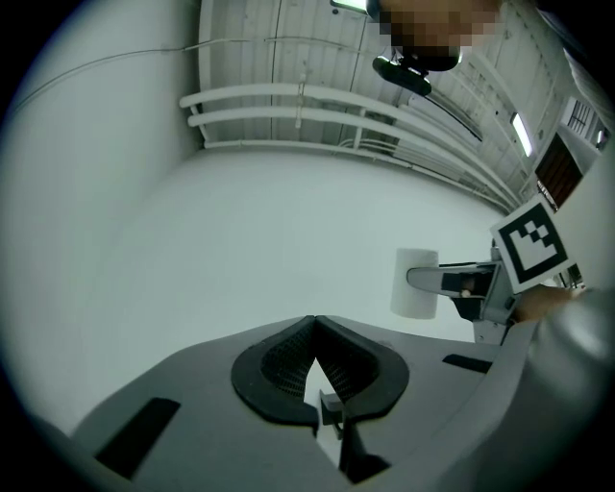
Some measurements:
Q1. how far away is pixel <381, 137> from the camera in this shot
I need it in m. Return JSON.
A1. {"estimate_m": 1.248}

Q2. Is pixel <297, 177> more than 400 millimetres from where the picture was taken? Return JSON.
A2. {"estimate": true}

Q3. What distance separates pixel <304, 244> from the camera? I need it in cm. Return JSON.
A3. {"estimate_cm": 51.9}

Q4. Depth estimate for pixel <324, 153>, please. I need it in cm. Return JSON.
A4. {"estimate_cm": 118.2}

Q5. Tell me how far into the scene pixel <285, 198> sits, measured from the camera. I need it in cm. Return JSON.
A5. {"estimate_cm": 68.5}

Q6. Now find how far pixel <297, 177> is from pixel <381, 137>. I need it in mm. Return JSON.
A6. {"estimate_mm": 1197}

